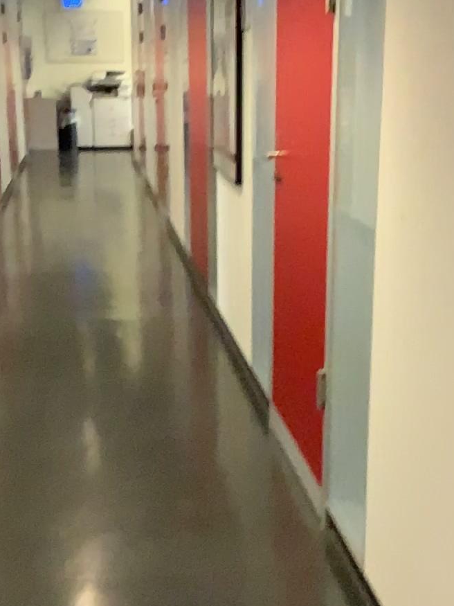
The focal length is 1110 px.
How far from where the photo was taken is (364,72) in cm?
298

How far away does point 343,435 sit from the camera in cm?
320

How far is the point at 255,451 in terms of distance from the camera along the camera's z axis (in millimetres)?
3970

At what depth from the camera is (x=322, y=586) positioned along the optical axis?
9.64 feet

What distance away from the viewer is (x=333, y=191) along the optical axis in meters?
3.21

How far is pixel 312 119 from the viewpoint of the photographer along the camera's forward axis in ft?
12.4

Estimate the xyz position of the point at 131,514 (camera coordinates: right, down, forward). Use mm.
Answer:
(-302, 662, 3438)

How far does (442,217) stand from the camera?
226 centimetres

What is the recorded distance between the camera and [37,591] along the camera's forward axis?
293 centimetres

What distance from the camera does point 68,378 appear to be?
4.83 meters
